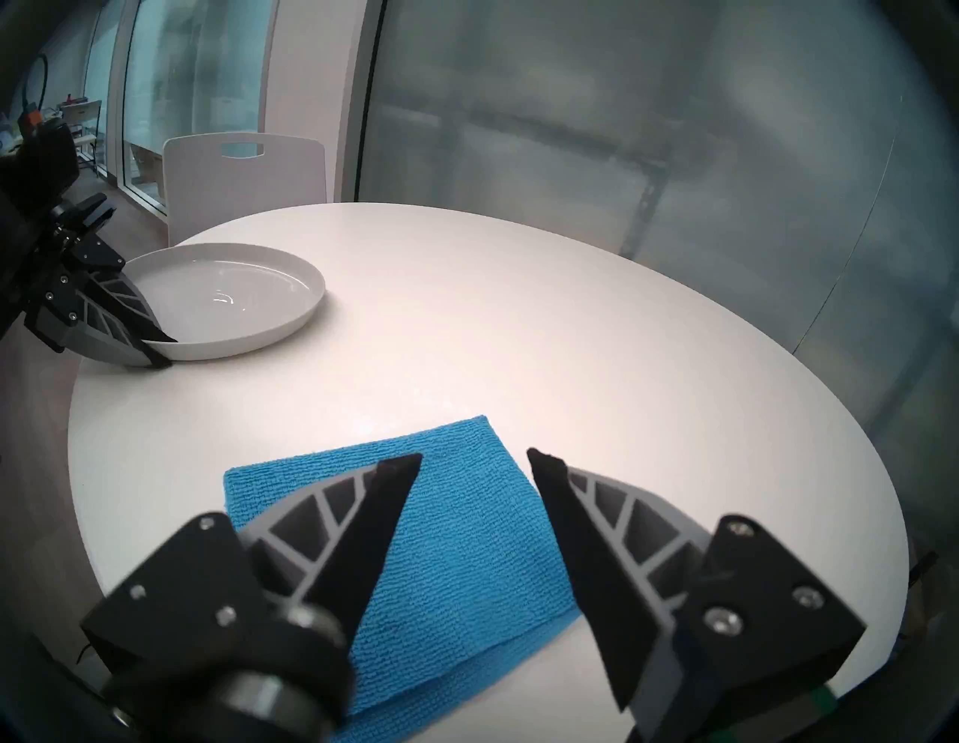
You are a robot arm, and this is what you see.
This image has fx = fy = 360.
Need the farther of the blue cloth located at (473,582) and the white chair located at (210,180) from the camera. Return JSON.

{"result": "white chair"}

